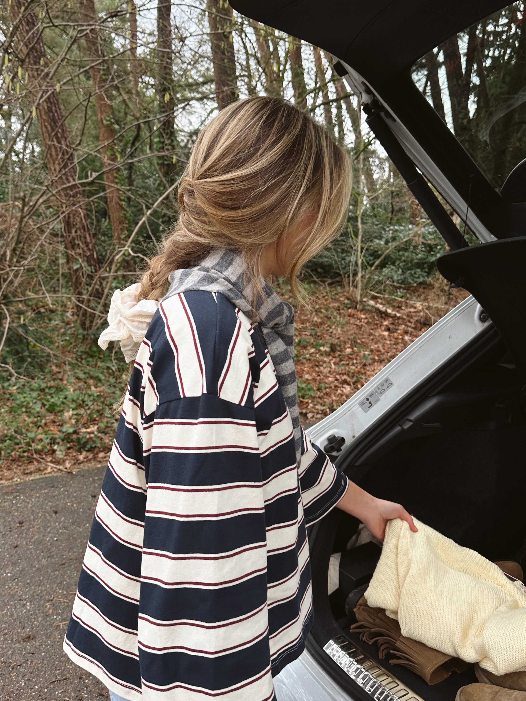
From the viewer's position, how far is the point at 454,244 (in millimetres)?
1959

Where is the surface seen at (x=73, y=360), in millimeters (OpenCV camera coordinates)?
(-2009, 111, 6185)

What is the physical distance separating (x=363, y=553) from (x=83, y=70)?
5315mm

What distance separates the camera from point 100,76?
6.09 meters

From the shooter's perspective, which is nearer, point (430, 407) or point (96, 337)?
point (430, 407)

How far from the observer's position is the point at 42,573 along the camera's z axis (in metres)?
3.07

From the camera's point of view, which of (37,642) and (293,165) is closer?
(293,165)

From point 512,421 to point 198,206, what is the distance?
1539 millimetres

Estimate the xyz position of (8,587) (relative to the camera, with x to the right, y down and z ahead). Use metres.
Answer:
(-1.30, 1.21, 2.95)

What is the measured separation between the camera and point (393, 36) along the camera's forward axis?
1539mm

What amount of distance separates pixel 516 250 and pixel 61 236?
5749mm

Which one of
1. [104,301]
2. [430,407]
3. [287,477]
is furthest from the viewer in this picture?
[104,301]

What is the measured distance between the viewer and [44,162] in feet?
19.5

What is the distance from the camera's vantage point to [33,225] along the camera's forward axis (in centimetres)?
581

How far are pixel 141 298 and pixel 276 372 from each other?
0.30 metres

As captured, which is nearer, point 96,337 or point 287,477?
point 287,477

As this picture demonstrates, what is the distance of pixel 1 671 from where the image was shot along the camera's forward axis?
2389 mm

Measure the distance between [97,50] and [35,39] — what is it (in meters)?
0.81

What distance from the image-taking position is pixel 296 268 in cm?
113

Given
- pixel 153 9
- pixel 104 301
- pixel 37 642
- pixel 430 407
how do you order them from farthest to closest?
pixel 104 301
pixel 153 9
pixel 37 642
pixel 430 407

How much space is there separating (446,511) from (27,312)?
511 cm

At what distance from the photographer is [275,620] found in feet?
3.46

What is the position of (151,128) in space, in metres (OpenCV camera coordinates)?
(-1.34, -2.66, 7.09)
